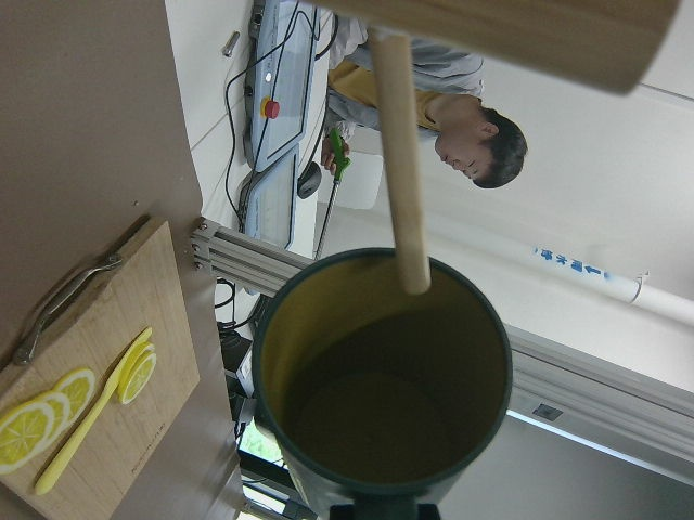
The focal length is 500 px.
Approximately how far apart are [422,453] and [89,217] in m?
0.34

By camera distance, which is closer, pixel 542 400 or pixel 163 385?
pixel 542 400

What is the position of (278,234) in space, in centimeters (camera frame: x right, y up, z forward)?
(-16.0, 6.6, 116.7)

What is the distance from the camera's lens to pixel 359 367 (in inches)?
8.68

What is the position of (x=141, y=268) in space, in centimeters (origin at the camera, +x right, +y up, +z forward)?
(-19.6, -0.5, 48.0)

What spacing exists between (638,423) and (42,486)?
56.6 cm

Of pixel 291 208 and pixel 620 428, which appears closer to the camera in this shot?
pixel 620 428

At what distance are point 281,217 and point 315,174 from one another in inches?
8.41

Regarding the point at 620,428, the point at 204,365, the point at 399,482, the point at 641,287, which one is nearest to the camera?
the point at 399,482

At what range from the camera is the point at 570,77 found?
0.349 feet

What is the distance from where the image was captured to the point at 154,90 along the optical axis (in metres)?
0.43

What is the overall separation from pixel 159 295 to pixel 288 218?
0.67 meters

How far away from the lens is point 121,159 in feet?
1.39

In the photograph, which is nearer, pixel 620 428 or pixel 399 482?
pixel 399 482

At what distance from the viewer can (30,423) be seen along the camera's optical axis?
387mm

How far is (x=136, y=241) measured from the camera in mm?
469

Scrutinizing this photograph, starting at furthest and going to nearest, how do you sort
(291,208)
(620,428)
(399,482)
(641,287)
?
(641,287) → (291,208) → (620,428) → (399,482)

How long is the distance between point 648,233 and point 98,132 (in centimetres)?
271.7

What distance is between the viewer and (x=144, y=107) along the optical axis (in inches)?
16.80

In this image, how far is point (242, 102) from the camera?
2.727 feet

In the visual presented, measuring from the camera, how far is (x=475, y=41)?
0.11 m

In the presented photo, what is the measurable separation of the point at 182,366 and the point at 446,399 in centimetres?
53.6

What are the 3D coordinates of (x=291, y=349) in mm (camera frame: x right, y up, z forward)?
(-20, -31, 182)
